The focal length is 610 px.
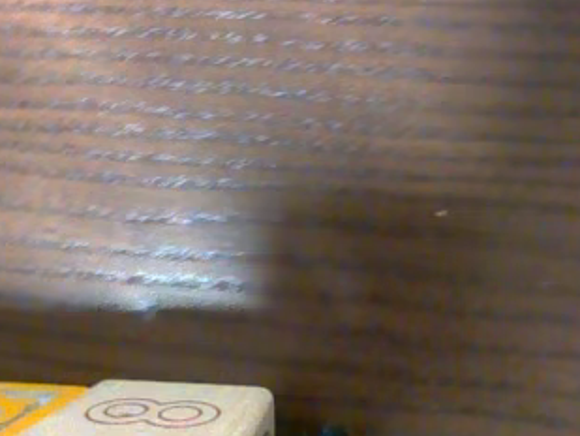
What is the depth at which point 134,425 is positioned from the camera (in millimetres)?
79

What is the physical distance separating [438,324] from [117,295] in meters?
0.052

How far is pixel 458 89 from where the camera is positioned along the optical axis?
9.2cm

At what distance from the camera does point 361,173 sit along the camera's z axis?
0.094 m

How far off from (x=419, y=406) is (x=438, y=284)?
0.019 metres

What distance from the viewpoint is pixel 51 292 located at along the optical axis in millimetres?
101

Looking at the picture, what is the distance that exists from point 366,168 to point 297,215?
1.3 cm

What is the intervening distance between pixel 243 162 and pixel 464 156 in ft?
0.112

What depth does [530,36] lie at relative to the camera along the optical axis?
0.091 m

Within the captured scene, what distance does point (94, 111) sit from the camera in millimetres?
100

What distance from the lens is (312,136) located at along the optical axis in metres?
0.095

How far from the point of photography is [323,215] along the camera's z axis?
0.312 feet

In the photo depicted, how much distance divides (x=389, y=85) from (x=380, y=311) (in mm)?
34

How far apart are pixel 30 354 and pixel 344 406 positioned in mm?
53

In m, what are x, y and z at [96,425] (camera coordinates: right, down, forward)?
(-0.026, 0.028, 0.079)

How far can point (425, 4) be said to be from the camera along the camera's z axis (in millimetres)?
93

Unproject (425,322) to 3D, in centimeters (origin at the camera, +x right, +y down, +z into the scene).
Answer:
(2.1, 1.6, 9.3)

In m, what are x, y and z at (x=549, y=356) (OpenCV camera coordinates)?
(0.040, 0.021, 0.091)
